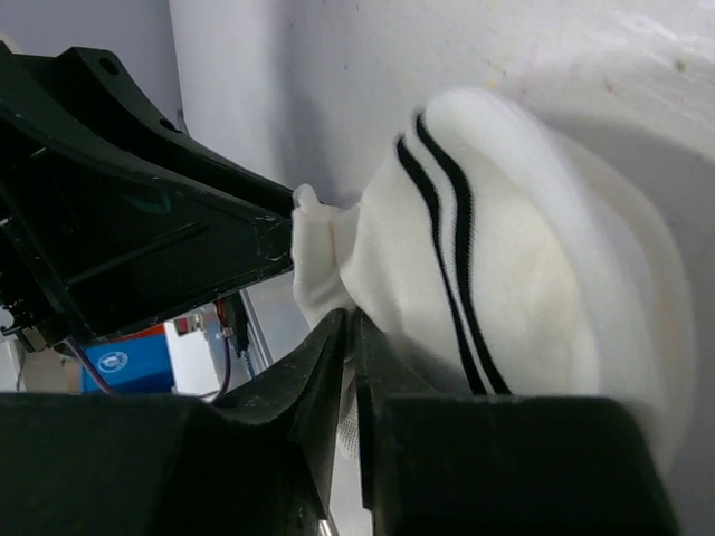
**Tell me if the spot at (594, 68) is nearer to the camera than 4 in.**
yes

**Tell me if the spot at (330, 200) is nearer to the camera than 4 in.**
no

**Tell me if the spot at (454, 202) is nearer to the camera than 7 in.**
yes

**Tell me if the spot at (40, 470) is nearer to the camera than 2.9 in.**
yes

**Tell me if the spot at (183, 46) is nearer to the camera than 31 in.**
yes

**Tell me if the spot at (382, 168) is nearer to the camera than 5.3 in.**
yes

